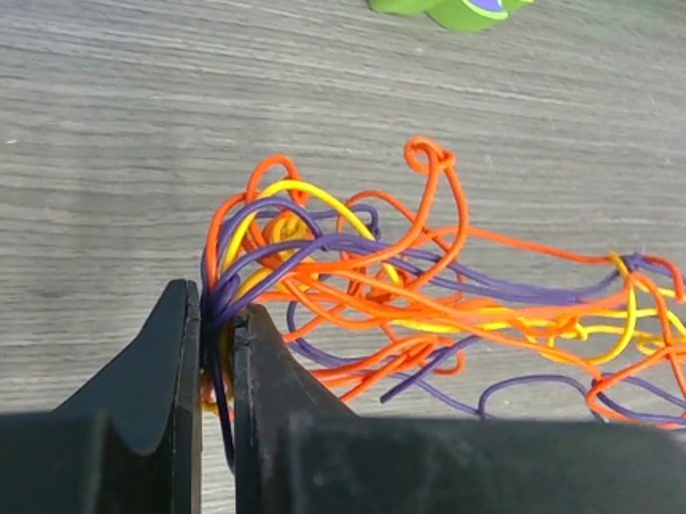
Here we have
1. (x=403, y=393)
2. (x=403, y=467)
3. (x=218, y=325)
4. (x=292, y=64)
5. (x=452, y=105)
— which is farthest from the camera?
(x=452, y=105)

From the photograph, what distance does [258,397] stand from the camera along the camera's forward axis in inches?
3.54

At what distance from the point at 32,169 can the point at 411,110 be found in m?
0.146

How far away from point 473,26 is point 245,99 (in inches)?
4.22

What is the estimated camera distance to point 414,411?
0.267 metres

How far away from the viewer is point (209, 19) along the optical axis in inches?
8.85

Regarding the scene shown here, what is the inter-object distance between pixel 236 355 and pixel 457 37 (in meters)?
0.211

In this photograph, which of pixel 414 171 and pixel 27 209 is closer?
pixel 27 209

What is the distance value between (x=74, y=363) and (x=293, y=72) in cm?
12.5

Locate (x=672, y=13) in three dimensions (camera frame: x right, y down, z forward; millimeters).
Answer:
(165, -124, 372)

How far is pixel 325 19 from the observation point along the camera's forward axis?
9.91 inches

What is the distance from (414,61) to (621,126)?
12.4 cm

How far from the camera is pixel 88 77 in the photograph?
201mm

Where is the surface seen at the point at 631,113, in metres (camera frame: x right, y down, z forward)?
(0.135, -0.069, 0.348)

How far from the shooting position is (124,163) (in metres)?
0.206

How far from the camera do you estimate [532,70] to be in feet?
1.023

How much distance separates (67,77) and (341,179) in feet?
0.336

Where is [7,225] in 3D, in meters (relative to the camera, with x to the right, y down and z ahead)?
(-0.097, -0.009, 0.186)

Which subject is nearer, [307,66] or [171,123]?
[171,123]

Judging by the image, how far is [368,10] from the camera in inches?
10.34

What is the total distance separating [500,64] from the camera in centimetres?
30.1

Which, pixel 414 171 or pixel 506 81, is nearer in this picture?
pixel 414 171

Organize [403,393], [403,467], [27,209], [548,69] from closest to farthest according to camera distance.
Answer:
[403,467] < [27,209] < [403,393] < [548,69]
